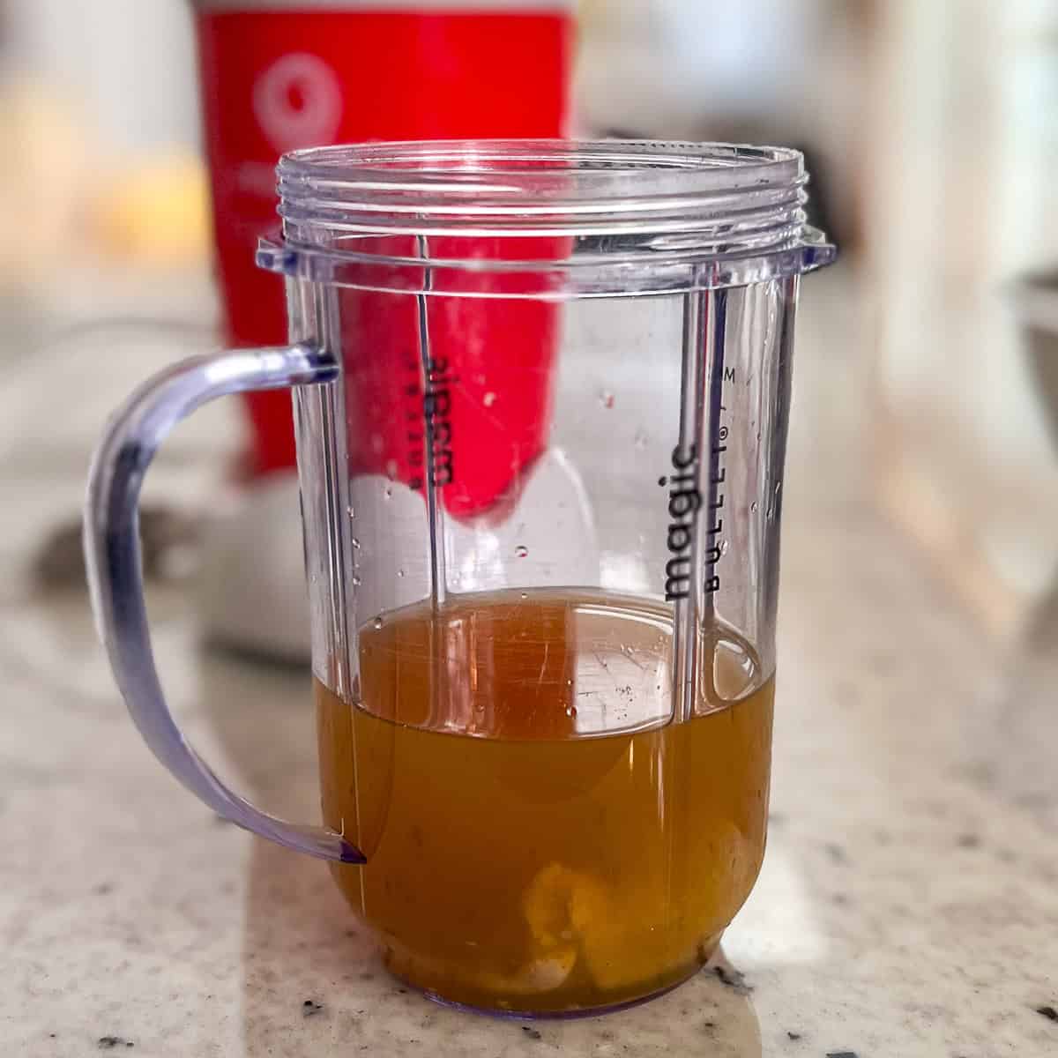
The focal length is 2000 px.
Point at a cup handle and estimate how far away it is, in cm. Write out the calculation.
Position in the image: (127, 573)
Opposite edges: (165, 370), (199, 798)
Size in the image = √((199 − 165)² + (798 − 370)²) = 429 px
Real size ≈ 6.4 cm
Depth = focal length × real size ÷ size in the image = 2000 × 6.4 ÷ 429 = 29.8 cm
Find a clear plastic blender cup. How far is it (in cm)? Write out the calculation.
Position in the image: (517, 547)
Opposite edges: (517, 1010), (524, 141)
Size in the image = √((524 − 517)² + (1010 − 141)²) = 869 px
Real size ≈ 13.9 cm
Depth = focal length × real size ÷ size in the image = 2000 × 13.9 ÷ 869 = 32.0 cm
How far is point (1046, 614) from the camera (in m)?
0.504
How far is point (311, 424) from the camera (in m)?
0.326
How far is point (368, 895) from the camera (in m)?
0.327
